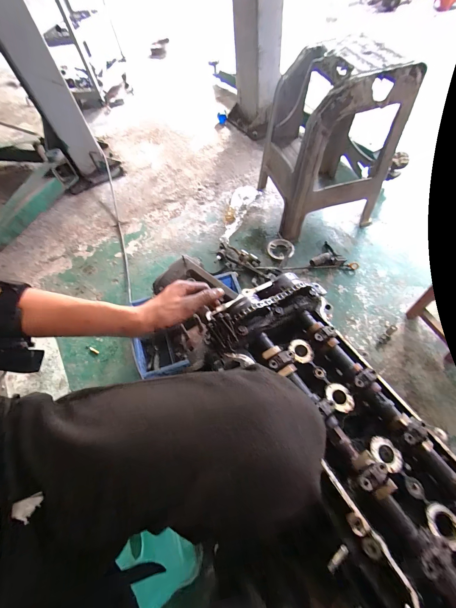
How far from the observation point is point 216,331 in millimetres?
413

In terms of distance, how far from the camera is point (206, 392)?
0.23 meters

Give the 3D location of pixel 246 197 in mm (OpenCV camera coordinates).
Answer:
(101, -584, 1424)

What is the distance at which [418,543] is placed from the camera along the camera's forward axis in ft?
0.94

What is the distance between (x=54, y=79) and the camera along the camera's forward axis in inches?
49.28

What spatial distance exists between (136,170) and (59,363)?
50.78 inches

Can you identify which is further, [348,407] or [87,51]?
[87,51]

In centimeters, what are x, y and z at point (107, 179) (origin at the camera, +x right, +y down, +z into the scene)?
(-74.8, -77.7, 161.9)

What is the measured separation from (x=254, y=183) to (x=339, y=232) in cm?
57.0

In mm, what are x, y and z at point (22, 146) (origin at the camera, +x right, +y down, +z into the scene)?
(-1304, -997, 1651)

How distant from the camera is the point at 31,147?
63.89 inches

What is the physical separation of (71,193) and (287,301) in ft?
5.47

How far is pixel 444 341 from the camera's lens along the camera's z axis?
0.96 meters

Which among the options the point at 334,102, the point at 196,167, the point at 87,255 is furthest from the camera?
the point at 196,167

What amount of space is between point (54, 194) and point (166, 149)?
2.531 ft

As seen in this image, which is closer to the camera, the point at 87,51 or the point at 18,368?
the point at 18,368

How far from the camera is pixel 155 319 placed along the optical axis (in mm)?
345

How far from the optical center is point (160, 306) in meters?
0.35

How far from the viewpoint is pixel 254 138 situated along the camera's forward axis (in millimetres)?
1790

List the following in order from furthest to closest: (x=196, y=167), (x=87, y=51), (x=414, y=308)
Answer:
1. (x=87, y=51)
2. (x=196, y=167)
3. (x=414, y=308)

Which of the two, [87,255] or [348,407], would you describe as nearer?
[348,407]

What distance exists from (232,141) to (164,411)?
196.0 centimetres

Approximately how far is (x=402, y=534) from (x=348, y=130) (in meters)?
1.65
